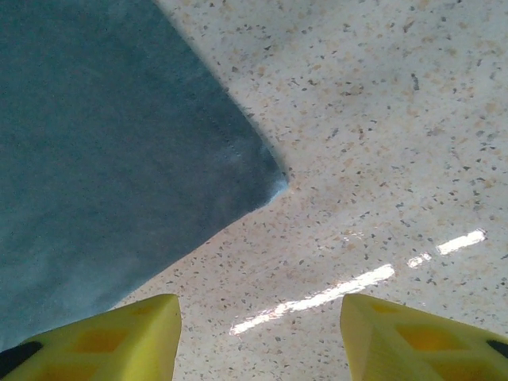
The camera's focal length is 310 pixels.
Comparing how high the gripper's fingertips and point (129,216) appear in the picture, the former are lower.
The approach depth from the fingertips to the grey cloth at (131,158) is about 4.3 in.
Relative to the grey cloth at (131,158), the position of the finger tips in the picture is lower.
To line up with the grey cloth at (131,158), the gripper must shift left.
